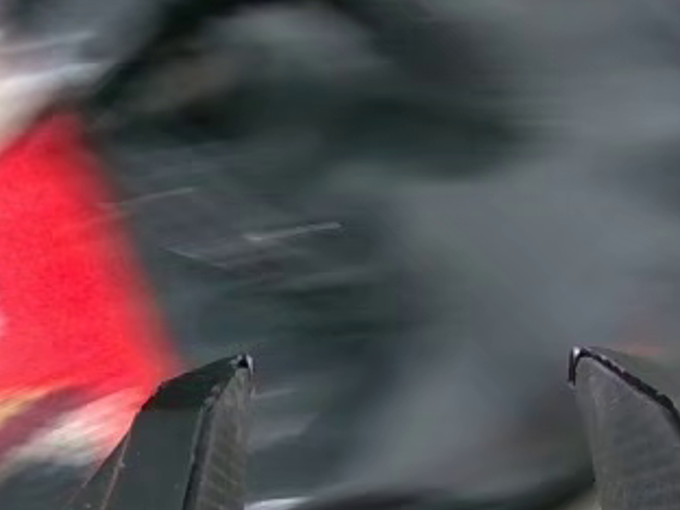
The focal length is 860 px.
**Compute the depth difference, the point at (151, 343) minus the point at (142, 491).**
~115 millimetres

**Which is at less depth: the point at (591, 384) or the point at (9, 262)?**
The point at (591, 384)

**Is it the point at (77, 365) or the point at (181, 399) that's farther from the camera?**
The point at (77, 365)

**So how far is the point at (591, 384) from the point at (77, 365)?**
~118 millimetres

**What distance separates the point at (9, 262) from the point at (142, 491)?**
~143 millimetres

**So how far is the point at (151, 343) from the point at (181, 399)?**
~106 millimetres

